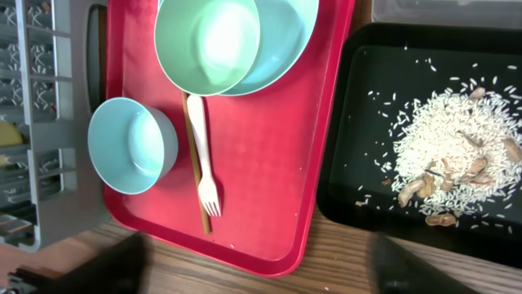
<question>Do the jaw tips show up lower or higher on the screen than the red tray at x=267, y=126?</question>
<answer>lower</answer>
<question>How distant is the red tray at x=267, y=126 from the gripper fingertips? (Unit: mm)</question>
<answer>221</answer>
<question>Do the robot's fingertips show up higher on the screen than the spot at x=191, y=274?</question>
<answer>yes</answer>
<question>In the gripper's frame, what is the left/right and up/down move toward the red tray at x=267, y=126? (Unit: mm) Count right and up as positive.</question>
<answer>(9, -37)</answer>
